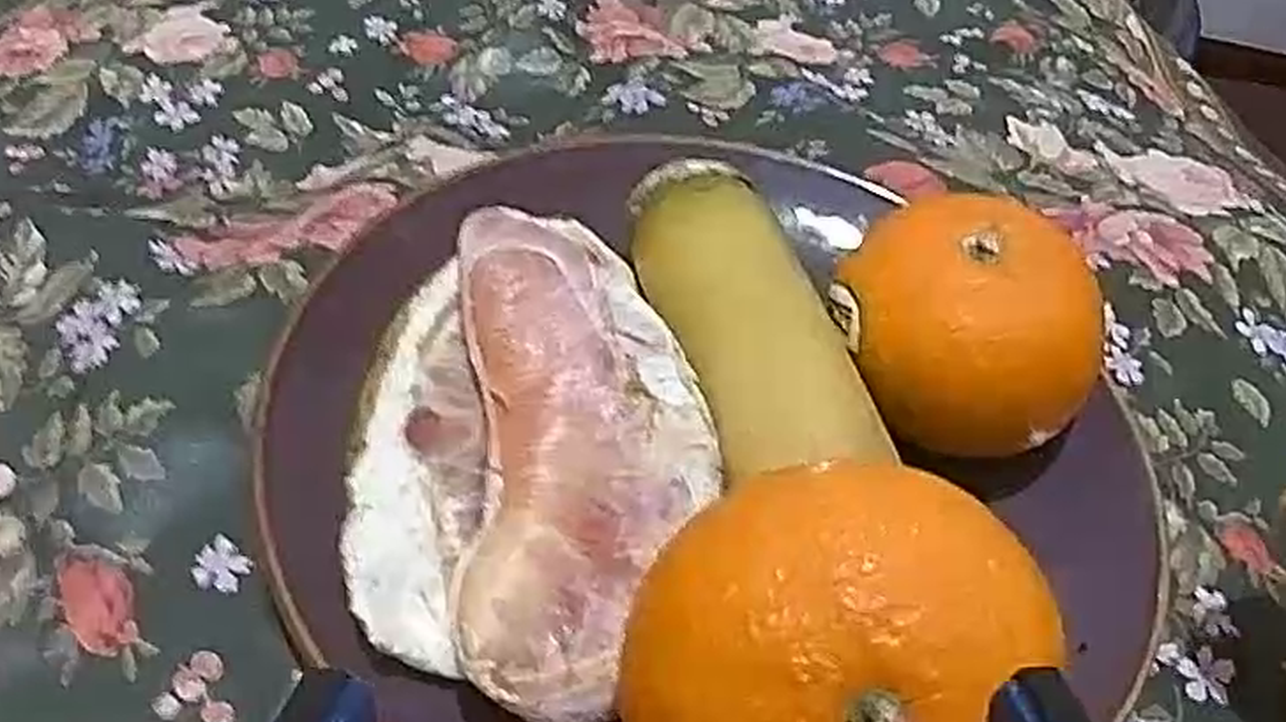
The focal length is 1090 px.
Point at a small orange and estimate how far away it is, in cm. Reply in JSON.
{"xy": [972, 323], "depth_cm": 21.8}
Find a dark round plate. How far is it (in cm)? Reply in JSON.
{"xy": [1120, 488], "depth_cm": 23.6}
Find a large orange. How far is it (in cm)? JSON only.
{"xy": [834, 680], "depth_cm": 13.5}
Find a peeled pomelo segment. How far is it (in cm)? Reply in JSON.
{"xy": [553, 472], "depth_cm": 19.2}
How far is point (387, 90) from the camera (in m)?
0.392
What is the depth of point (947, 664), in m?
0.136
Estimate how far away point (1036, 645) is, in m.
0.143
